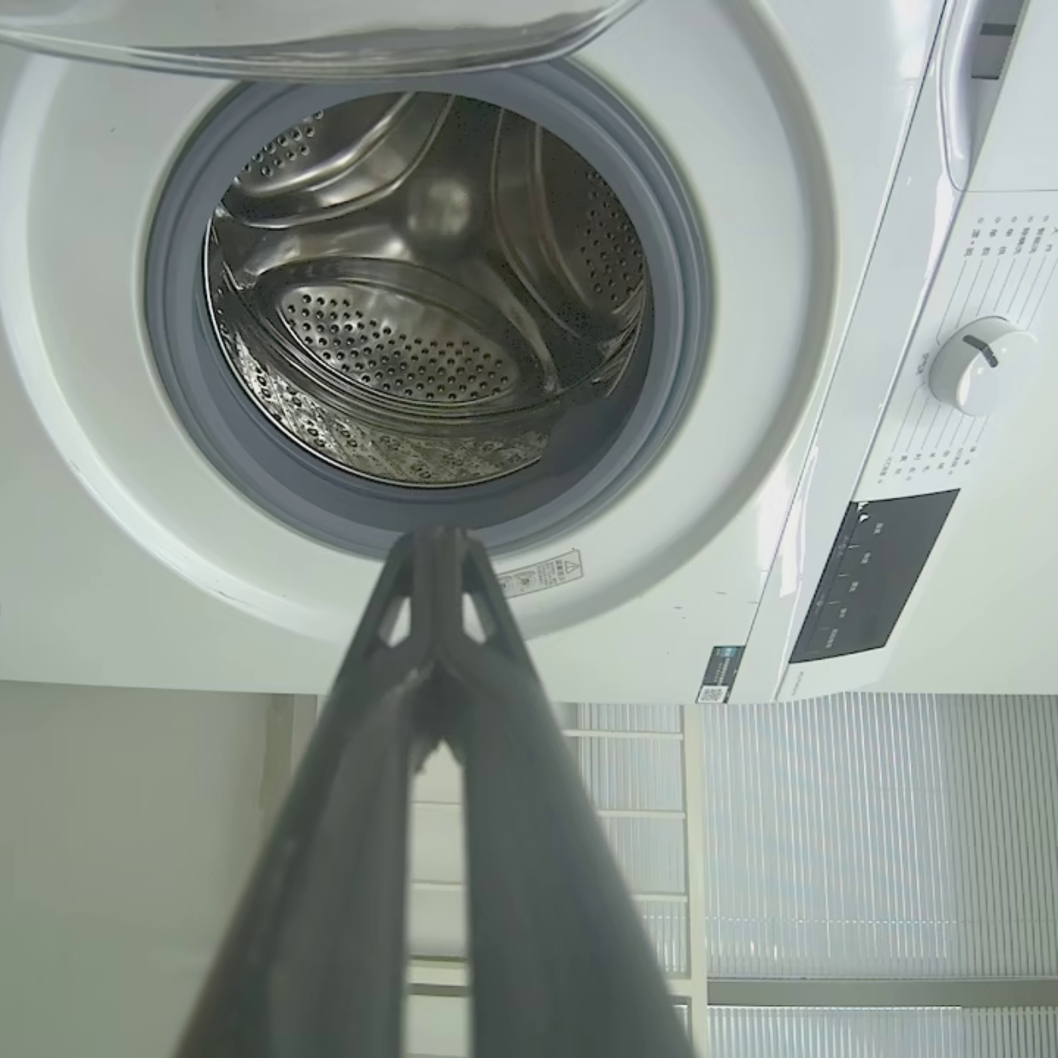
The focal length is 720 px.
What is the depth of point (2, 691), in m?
0.786
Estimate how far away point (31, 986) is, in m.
0.838
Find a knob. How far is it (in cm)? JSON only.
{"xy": [986, 362], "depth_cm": 42.3}
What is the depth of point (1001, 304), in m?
0.416
